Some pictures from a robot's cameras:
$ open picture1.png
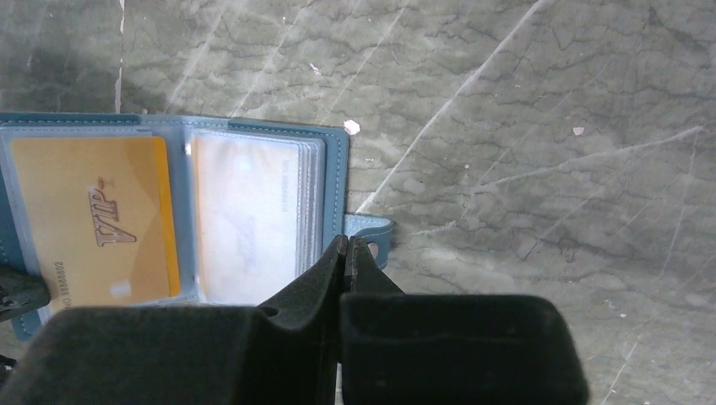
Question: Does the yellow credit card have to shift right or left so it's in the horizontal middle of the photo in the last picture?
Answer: right

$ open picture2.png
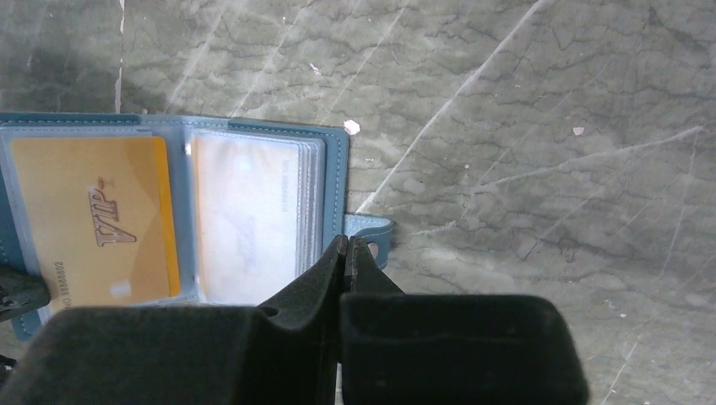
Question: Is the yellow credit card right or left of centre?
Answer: left

